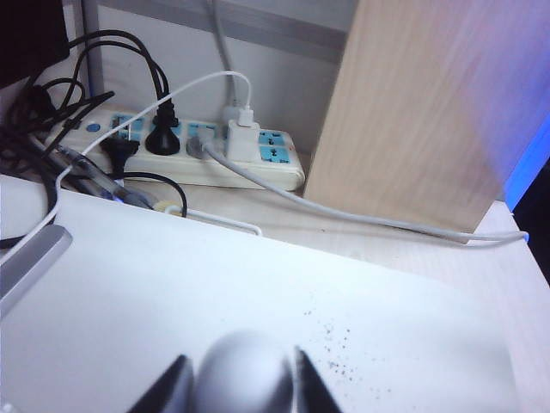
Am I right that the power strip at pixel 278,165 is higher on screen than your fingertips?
Yes.
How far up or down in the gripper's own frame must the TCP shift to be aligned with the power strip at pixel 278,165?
Go 9.6 centimeters down.
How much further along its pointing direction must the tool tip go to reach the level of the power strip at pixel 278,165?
35.2 centimeters more.
